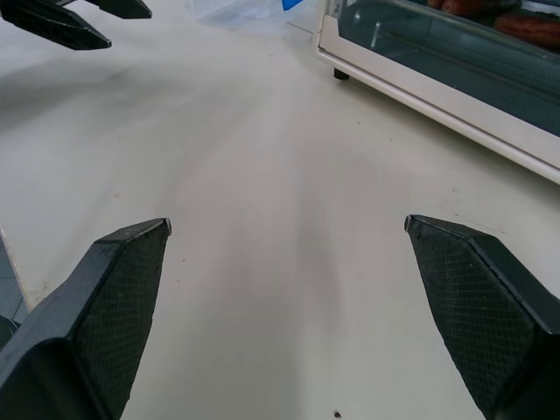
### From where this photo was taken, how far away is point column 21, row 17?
Approximately 9.4 in

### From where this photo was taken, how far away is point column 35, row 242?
Approximately 7.5 in

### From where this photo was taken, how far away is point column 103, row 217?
Approximately 8.0 in

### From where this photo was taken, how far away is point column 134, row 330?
Approximately 2.9 in

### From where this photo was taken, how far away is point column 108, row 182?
Approximately 8.8 in

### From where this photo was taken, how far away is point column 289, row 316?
Approximately 6.5 in

